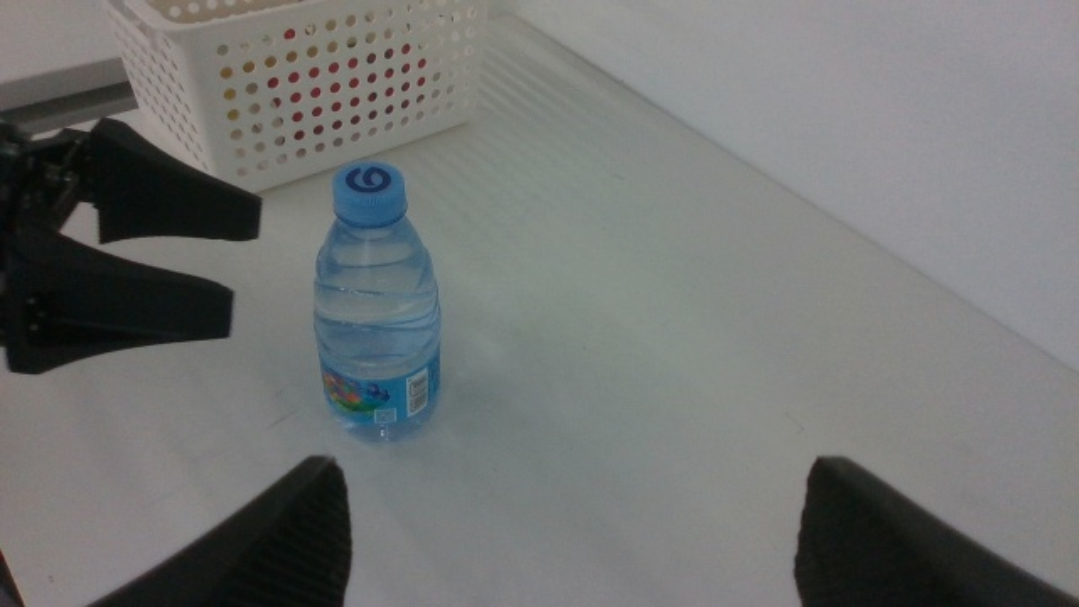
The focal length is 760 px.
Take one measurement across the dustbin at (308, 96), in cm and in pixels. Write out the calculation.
Physical size ≈ 27.0 cm
Edges: (135, 96), (472, 96)
Apparent size = 472 - 135 = 337 px
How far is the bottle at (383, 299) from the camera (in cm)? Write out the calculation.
Physical size ≈ 6.1 cm
Edges: (314, 299), (439, 299)
Apparent size = 439 - 314 = 125 px
Depth = focal length × physical size / apparent size = 760 × 6.1 / 125 = 37.1 cm
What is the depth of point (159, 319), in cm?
27.4
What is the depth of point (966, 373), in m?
0.53
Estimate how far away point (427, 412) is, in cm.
43.5
